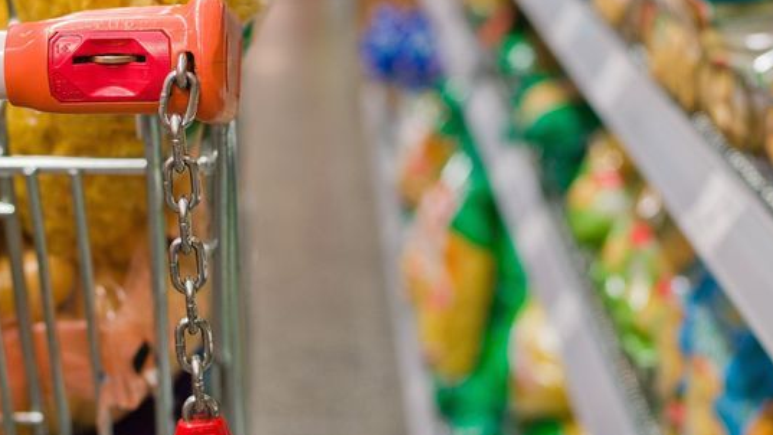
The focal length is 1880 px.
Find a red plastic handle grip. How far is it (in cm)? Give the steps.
Pixel: (124, 58)
Opposite edges: (6, 66), (239, 51)
Apparent size = sqrt((239 - 6)^2 + (66 - 51)^2) = 233 px
Physical size: about 10.6 cm
Distance = focal length * physical size / apparent size = 1880 * 10.6 / 233 = 85.5 cm
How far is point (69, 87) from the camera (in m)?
0.85
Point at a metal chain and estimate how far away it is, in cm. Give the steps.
Pixel: (184, 236)
Opposite edges: (182, 54), (199, 416)
Apparent size = sqrt((199 - 182)^2 + (416 - 54)^2) = 362 px
Physical size: about 16.8 cm
Distance = focal length * physical size / apparent size = 1880 * 16.8 / 362 = 87.2 cm
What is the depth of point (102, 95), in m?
0.85
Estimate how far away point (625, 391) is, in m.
1.58
